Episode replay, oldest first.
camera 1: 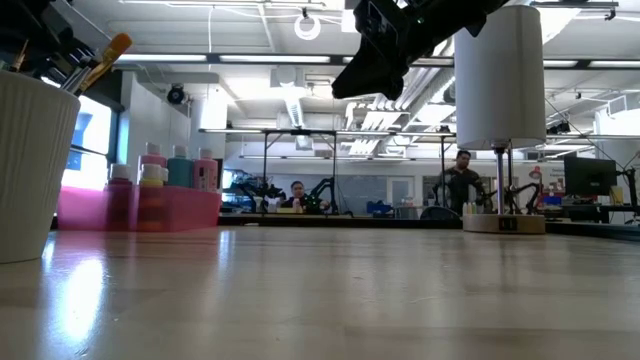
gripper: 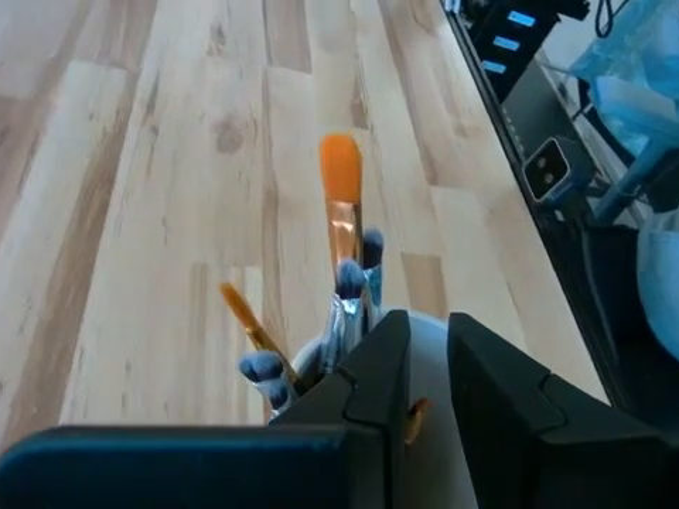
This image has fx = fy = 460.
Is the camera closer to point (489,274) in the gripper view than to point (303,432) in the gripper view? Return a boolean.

false

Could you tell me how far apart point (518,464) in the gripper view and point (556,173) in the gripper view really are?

about 35.2 centimetres

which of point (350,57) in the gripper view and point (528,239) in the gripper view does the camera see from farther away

point (350,57) in the gripper view

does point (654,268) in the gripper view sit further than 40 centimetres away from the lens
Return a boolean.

true

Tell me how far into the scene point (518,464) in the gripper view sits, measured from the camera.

about 6.1 centimetres

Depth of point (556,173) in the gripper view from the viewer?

about 36.2 centimetres

